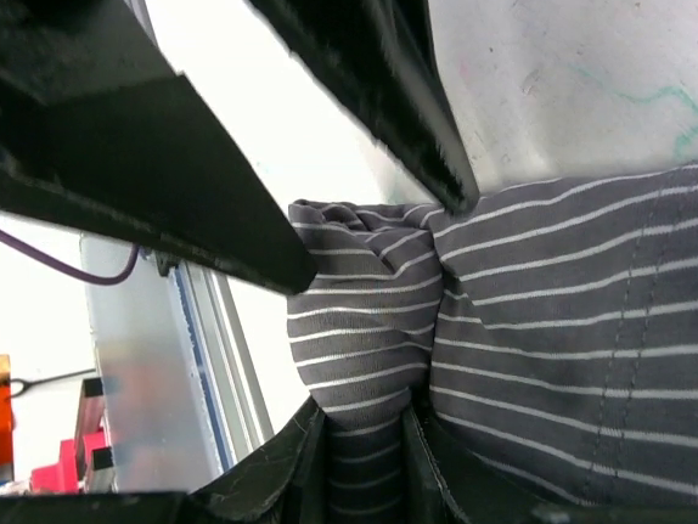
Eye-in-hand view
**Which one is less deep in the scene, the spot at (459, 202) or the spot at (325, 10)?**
spot at (325, 10)

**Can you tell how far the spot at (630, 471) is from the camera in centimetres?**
8.6

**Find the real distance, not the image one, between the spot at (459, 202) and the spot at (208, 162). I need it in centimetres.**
5.3

